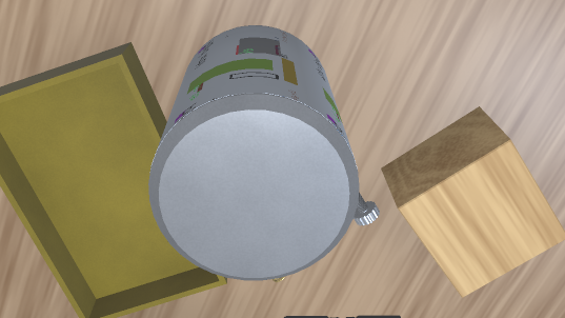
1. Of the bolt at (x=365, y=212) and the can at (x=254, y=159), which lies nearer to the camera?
the can
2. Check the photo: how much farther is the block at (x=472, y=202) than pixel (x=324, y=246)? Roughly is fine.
7 centimetres
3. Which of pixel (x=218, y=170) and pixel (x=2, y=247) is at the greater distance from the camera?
pixel (x=2, y=247)
